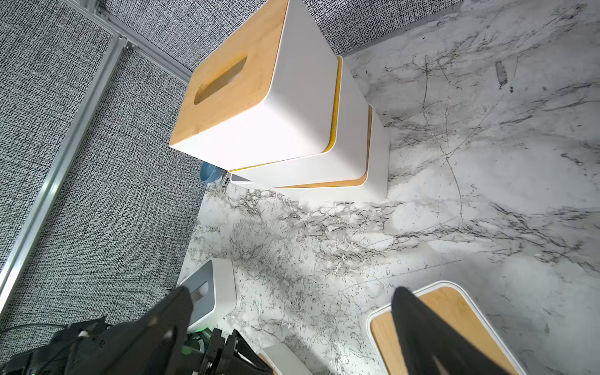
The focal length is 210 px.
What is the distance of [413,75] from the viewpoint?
398 millimetres

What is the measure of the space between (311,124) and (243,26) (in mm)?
145

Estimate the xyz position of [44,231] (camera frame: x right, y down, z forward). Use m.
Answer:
(-0.678, 0.127, 0.572)

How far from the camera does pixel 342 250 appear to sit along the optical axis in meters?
0.389

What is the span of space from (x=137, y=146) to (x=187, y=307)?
80.8 cm

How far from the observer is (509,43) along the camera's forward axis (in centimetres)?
31.3

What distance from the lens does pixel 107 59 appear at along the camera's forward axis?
647 millimetres

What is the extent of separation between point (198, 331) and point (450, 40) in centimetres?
83.3

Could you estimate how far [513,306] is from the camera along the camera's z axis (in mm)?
237

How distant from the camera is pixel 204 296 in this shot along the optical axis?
52.3 centimetres

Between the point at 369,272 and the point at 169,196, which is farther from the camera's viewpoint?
the point at 169,196

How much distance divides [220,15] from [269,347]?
735 mm

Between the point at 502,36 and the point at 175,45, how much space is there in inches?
32.96

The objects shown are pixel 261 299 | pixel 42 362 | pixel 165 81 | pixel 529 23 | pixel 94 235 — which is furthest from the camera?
pixel 165 81

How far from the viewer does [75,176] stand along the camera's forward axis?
61.2 cm

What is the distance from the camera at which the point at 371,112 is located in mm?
324

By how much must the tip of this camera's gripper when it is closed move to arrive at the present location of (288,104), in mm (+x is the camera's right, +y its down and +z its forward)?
(-4, -112, 84)

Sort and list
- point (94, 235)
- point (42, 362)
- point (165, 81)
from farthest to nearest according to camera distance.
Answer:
1. point (165, 81)
2. point (94, 235)
3. point (42, 362)

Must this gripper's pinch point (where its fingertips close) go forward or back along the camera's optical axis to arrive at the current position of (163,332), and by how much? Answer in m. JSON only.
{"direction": "back", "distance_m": 0.018}

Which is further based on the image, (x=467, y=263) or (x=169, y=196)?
(x=169, y=196)

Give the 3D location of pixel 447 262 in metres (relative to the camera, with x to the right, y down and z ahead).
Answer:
(0.212, 0.102, 0.286)

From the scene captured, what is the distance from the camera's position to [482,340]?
0.676ft

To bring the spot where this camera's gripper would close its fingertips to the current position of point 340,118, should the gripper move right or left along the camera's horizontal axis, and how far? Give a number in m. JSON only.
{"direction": "right", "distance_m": 0.054}

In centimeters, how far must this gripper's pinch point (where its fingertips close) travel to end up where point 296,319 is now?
37.0

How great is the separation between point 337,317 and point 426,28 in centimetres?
52.9

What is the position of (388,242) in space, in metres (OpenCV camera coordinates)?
(0.157, 0.091, 0.341)
